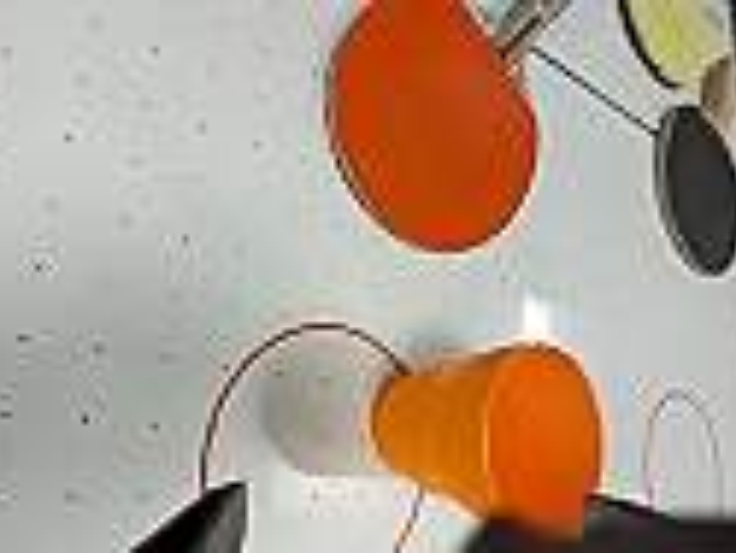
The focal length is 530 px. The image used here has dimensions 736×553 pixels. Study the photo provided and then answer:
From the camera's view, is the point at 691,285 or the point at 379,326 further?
the point at 691,285

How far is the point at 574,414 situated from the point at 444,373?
0.214ft

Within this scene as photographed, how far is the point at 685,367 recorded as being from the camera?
48.1cm

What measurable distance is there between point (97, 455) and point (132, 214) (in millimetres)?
94

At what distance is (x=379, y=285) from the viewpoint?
28.5 cm

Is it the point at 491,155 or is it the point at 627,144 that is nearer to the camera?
the point at 491,155

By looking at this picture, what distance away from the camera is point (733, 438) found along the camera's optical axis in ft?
1.691

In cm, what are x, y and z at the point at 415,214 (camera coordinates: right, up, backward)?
(2.5, 3.4, -29.8)

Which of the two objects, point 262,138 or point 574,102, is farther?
point 574,102

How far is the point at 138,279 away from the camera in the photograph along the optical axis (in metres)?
0.207

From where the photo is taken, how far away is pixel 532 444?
0.265m

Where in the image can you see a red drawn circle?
[267, 391]

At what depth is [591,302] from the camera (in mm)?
407

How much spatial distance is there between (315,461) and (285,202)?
123 mm

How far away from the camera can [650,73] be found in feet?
1.700

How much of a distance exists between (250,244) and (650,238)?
37.8cm

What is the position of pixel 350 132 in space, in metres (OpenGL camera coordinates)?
(-0.010, 0.075, -0.277)

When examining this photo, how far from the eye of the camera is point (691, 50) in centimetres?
56.0
